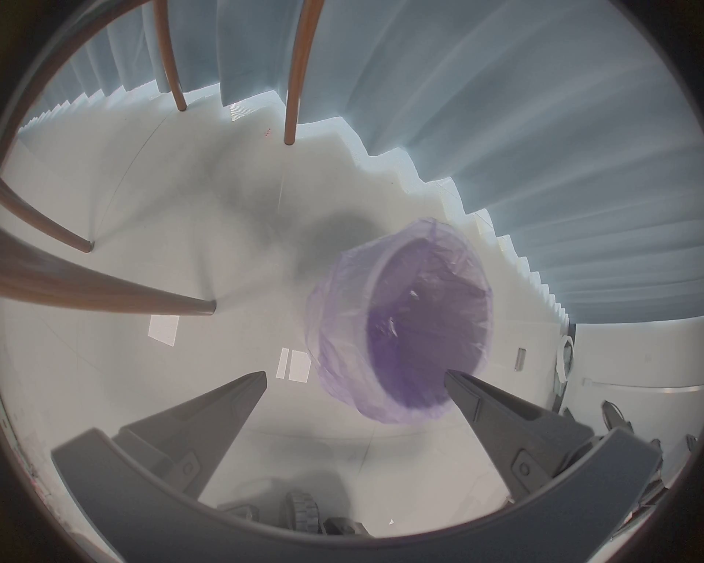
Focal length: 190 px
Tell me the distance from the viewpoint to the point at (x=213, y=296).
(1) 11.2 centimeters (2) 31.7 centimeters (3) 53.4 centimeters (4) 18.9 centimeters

(2)

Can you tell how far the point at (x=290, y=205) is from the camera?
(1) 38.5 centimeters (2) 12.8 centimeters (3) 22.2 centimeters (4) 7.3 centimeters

(1)

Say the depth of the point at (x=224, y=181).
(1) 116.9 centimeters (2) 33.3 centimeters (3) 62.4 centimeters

(2)

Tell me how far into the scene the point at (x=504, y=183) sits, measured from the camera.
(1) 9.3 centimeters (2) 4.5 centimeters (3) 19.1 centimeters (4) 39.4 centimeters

(4)

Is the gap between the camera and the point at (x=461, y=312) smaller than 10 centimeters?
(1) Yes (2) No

(2)

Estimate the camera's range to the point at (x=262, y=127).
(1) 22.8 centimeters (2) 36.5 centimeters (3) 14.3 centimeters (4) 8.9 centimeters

(2)

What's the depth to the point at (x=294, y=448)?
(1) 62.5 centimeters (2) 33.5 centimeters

(2)

